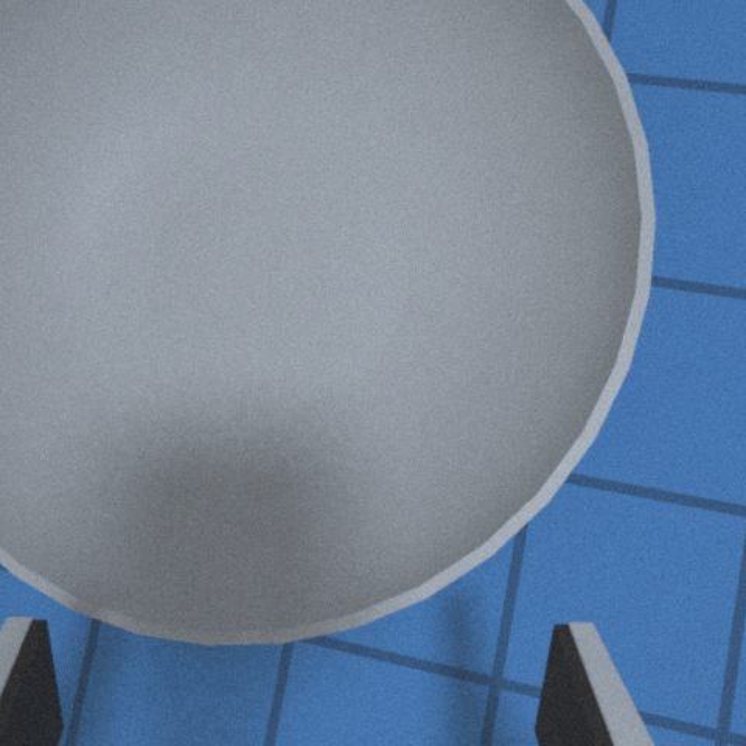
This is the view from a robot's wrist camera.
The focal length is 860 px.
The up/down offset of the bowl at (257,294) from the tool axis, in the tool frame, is 1.2 centimetres up.
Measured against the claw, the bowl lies left.
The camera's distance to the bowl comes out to 25.9 centimetres.
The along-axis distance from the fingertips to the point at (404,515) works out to 8.1 centimetres.
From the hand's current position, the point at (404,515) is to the right.
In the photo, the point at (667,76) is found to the right of the gripper.
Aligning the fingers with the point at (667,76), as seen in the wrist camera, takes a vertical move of 7.2 centimetres up.
